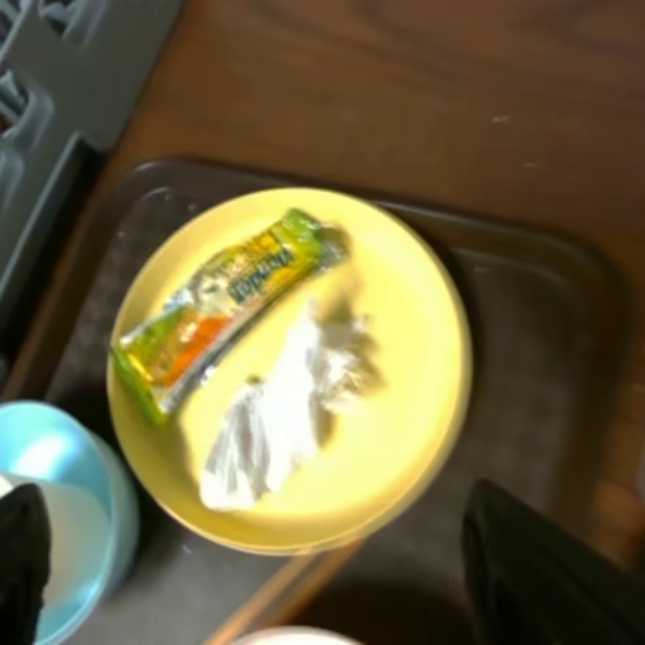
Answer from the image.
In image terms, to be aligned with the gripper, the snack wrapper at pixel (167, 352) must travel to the right.
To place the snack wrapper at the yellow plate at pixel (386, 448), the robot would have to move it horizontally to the right in the image.
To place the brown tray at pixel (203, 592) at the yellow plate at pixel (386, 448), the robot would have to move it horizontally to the right in the image.
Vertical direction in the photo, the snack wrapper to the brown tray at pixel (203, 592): down.
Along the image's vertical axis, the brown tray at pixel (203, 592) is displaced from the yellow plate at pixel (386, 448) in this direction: down.
